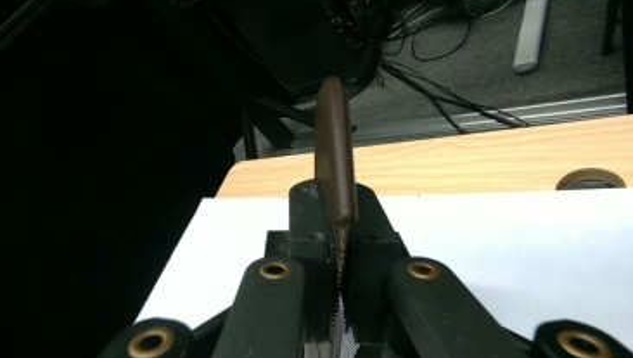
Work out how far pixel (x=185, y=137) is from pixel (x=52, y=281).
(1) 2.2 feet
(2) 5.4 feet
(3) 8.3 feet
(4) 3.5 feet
1
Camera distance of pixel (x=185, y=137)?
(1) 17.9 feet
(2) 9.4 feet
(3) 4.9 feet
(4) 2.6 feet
3
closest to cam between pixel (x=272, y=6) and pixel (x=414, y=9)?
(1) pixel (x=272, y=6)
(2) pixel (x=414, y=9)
1
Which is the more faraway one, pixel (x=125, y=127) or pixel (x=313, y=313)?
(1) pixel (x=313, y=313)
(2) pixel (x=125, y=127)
2
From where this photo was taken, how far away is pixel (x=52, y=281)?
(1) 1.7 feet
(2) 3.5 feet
2
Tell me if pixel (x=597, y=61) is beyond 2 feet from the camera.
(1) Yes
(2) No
1
